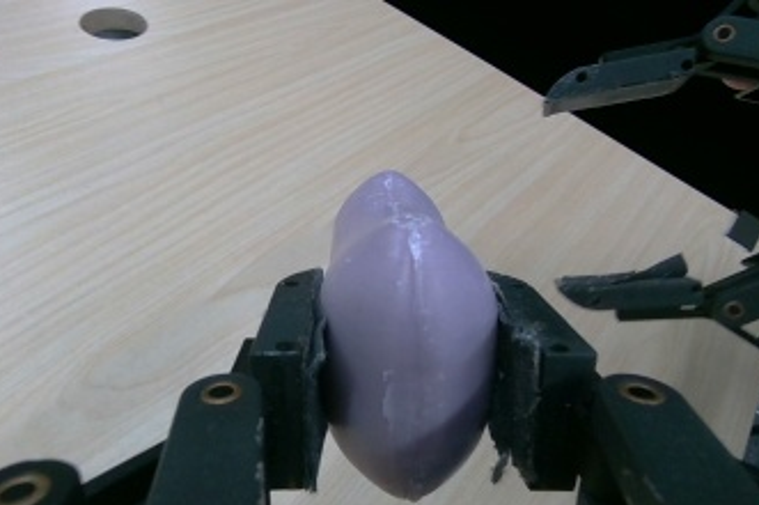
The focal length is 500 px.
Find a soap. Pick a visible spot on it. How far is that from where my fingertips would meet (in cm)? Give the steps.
Where the fingertips would meet: at (402, 308), depth: about 11.4 cm
Soap: at (409, 304), depth: about 7.7 cm
Forward = object depth - fingertip depth = 7.7 - 11.4 = -3.7 cm
Right of the fingertips: about -0.2 cm
Down from the fingertips: about -0.3 cm
Straight-line distance = sqrt(forward^2 + right^2 + down^2) = sqrt((-3.7)^2 + (-0.2)^2 + (-0.3)^2) = 3.7 cm
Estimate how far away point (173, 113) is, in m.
0.35
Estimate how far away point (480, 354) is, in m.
0.08
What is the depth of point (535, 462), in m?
0.08
